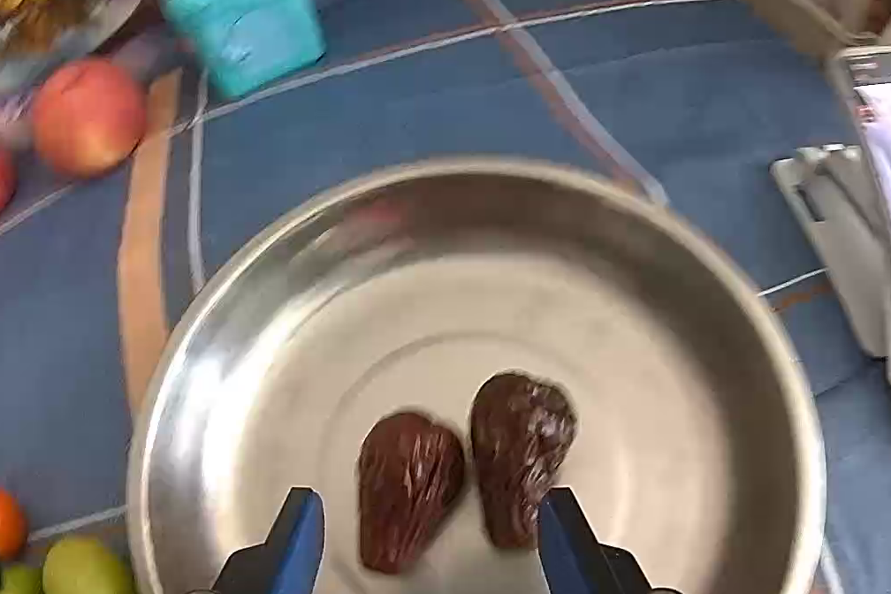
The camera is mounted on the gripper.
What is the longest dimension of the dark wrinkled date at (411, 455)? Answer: approximately 5.0 cm
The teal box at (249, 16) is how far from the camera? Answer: approximately 24.3 cm
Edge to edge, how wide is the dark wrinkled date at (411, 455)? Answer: approximately 3.3 cm
